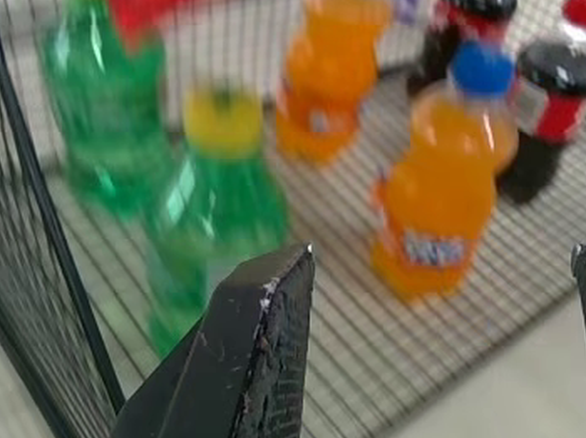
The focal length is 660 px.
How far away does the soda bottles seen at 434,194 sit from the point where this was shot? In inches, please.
13.0 inches
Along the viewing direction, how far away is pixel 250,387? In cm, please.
6.7 centimetres
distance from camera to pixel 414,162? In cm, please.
33.3 centimetres
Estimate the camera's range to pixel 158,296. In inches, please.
12.2 inches
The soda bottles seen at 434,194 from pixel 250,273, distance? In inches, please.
10.1 inches
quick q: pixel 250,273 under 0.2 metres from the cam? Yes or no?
Yes
